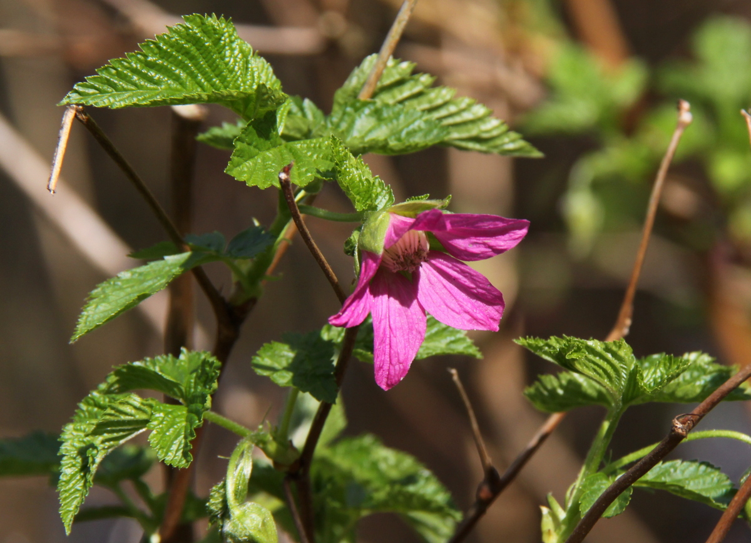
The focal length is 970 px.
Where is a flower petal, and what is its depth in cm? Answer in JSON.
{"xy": [394, 326], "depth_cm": 20.5}
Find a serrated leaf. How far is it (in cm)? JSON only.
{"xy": [186, 73], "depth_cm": 21.0}
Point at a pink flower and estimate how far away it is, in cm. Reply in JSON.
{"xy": [427, 283], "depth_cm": 21.6}
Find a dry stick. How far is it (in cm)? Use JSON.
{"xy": [648, 226], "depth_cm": 25.4}
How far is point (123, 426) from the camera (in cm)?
21.1
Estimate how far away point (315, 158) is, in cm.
20.7
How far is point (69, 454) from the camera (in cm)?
20.3
